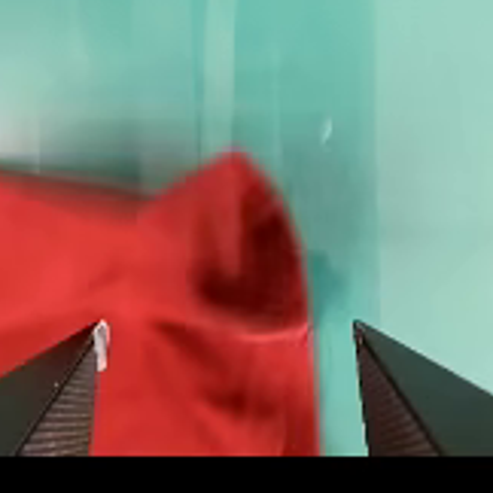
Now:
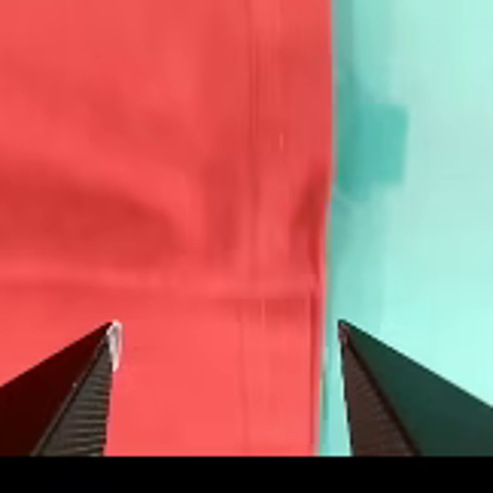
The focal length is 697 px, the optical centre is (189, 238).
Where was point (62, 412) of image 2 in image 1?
on the gripper
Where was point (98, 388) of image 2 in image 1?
on the gripper
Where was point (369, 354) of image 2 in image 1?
on the gripper
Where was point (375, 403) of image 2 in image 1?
on the gripper
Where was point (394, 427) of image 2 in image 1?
on the gripper
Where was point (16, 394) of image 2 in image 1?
on the gripper
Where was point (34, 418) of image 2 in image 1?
on the gripper
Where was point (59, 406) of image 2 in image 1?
on the gripper
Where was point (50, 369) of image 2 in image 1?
on the gripper
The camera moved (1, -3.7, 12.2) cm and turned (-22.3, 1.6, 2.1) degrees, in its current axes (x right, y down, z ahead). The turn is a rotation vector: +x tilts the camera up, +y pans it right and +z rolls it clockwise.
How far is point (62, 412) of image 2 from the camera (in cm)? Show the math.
Match in image 1: it moves with the camera, so can't triangulate
Depth ≈ 12.5 cm
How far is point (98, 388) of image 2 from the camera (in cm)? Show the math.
Match in image 1: it moves with the camera, so can't triangulate
Depth ≈ 14.6 cm
